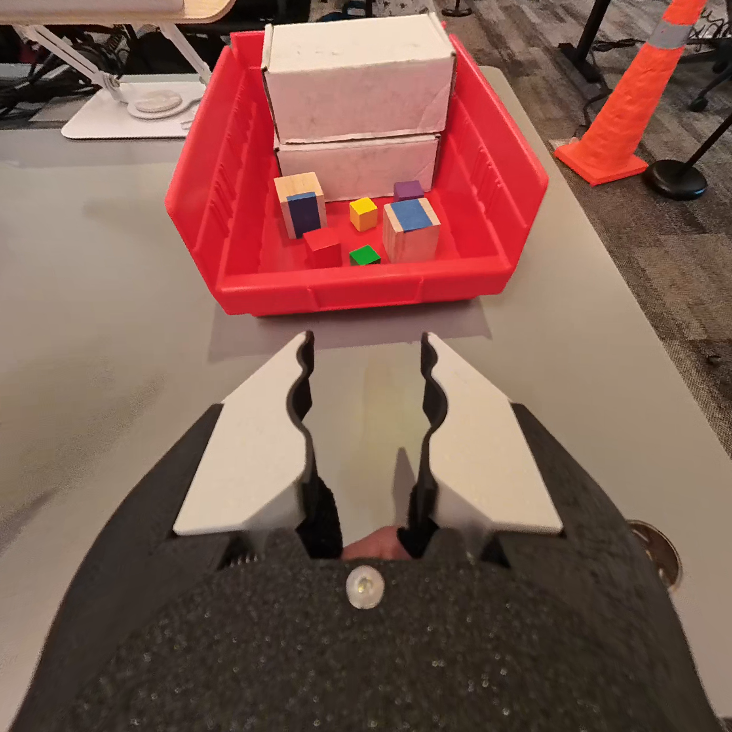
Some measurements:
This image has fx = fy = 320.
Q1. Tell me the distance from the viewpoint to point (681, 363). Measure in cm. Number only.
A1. 94.6

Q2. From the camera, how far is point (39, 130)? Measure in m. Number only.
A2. 0.441

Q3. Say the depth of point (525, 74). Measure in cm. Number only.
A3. 202.0

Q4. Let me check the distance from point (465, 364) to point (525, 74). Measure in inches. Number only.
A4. 111.6

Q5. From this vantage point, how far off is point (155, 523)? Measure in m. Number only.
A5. 0.063

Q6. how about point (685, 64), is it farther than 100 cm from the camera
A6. yes

